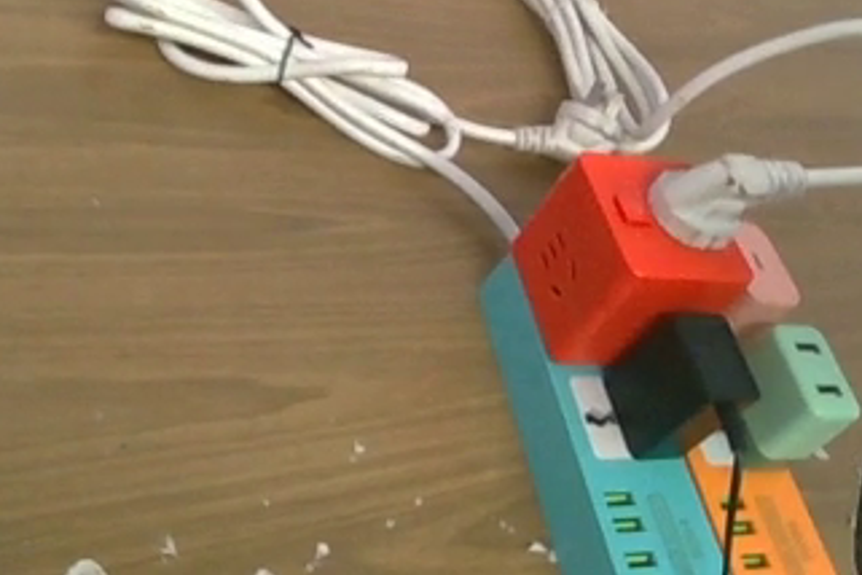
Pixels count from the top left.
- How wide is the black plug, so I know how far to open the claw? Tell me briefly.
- About 5.2 cm across.
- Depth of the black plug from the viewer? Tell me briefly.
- The camera is 37.0 cm from the black plug.
